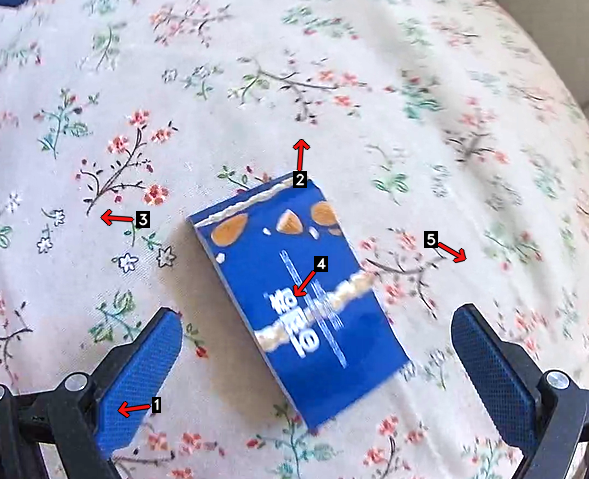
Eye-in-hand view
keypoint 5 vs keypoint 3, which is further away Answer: keypoint 5
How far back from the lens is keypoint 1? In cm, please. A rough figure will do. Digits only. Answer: 7
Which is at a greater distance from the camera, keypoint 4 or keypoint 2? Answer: keypoint 2
